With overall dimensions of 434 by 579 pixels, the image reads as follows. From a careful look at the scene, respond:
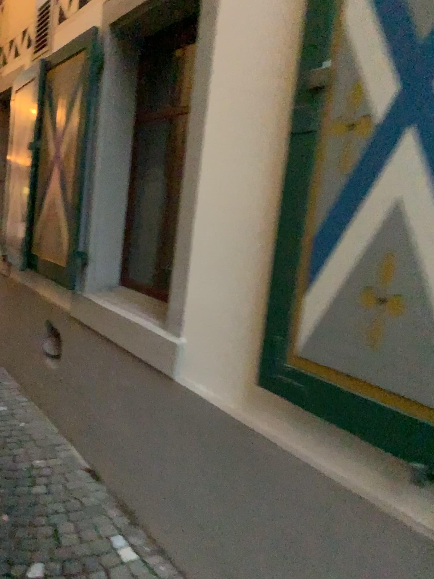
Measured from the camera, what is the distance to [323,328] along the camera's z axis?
1.30 metres

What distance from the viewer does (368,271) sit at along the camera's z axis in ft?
3.89

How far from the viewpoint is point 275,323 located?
1578 mm

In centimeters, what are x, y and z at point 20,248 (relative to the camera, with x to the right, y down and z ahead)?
(-150, -26, 367)

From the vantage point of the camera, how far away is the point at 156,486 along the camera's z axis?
2.10m

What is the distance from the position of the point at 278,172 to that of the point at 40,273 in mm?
2392

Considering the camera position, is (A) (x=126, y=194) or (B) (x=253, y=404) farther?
(A) (x=126, y=194)

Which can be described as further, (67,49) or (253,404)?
(67,49)

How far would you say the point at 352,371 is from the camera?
1.22m

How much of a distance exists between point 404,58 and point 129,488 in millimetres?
2110

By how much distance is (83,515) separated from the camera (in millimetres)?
2184

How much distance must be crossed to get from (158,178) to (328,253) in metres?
1.89

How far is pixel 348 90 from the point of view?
125cm

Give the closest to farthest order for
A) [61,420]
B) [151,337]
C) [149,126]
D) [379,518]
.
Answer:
[379,518] → [151,337] → [149,126] → [61,420]

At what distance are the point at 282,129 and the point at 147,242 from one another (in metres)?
1.57

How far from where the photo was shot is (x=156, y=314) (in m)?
2.43

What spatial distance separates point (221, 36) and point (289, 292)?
1.04 metres

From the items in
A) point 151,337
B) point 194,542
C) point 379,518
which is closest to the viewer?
point 379,518

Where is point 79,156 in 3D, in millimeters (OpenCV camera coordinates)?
(-842, -780, 2951)

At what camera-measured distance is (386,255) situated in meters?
1.14

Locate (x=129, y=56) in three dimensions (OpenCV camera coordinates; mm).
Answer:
(-496, -1287, 2730)

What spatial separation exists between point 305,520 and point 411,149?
106 centimetres
